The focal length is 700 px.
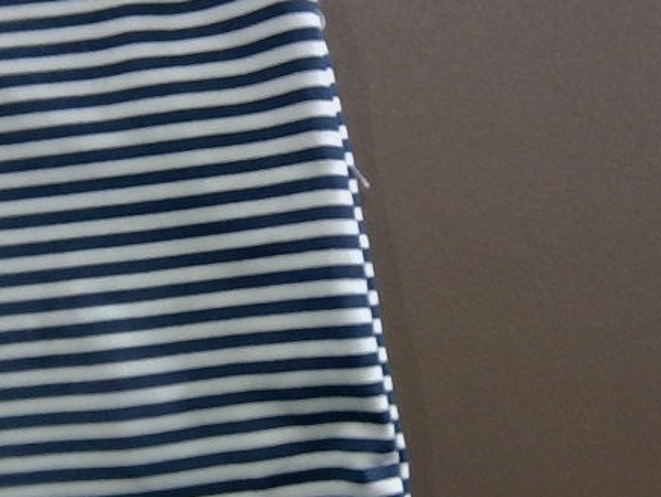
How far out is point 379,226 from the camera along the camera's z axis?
0.159 m

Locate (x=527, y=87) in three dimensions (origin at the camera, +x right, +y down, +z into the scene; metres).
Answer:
(0.045, -0.037, 0.161)

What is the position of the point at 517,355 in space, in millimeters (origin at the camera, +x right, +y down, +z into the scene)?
(42, 24, 158)

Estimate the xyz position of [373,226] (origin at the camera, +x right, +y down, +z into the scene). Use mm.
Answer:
(10, -5, 159)

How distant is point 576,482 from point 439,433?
0.032 metres

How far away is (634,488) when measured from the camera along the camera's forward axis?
0.156 meters

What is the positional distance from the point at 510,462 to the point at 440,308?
37 millimetres

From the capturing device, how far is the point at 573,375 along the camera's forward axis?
0.158m

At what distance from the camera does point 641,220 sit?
16.0 centimetres

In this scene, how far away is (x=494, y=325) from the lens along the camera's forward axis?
0.158 meters

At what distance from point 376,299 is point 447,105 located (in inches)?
1.84

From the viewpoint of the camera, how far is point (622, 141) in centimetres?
16.1

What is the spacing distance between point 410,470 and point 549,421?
0.033 meters

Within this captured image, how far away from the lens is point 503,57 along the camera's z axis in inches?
6.34

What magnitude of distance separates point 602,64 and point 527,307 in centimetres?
5.8

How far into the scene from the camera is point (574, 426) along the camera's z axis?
0.515 feet

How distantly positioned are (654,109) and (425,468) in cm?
9.6

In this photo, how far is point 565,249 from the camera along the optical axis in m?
0.159
